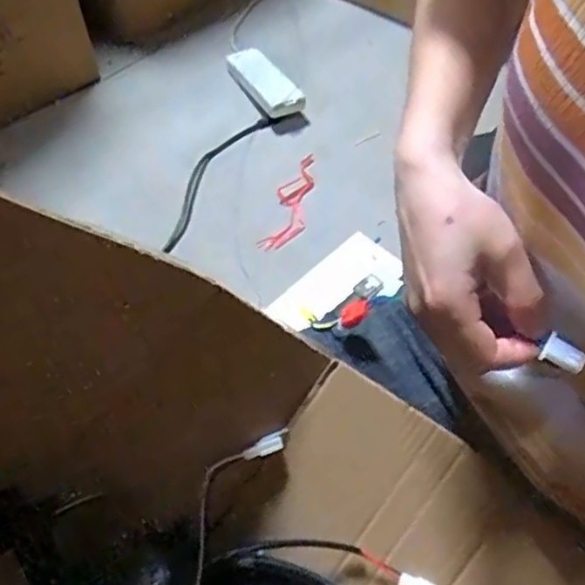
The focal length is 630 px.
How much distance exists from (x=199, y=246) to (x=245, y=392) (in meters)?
0.613

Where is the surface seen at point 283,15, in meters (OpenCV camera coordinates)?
(-0.020, -0.623, 1.400)

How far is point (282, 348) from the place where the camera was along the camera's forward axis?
45.8 centimetres

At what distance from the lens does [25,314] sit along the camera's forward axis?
36.3cm

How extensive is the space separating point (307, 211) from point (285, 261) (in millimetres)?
114

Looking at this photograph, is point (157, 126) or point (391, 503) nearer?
point (391, 503)

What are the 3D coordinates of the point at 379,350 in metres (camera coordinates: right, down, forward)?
(0.070, 0.046, 0.508)

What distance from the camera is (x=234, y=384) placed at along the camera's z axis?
458 mm

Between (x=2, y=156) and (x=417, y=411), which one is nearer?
(x=417, y=411)

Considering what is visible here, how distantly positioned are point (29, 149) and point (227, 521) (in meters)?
1.068

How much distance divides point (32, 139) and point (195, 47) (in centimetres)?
42.8

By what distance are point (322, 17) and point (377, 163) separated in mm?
487

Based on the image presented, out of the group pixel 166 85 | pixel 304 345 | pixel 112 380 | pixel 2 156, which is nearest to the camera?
pixel 112 380

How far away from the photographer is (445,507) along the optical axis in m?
0.473

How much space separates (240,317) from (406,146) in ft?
0.570

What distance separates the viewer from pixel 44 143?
1.305 meters

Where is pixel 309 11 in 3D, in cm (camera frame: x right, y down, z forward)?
(3.9, -63.6, 141.0)

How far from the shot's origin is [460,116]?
1.105 ft

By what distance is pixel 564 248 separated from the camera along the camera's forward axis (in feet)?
0.948

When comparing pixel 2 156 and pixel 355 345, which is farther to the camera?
pixel 2 156

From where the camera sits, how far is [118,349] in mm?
409

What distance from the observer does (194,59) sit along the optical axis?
1459 mm

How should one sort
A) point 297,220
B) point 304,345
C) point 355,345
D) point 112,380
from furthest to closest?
1. point 297,220
2. point 355,345
3. point 304,345
4. point 112,380
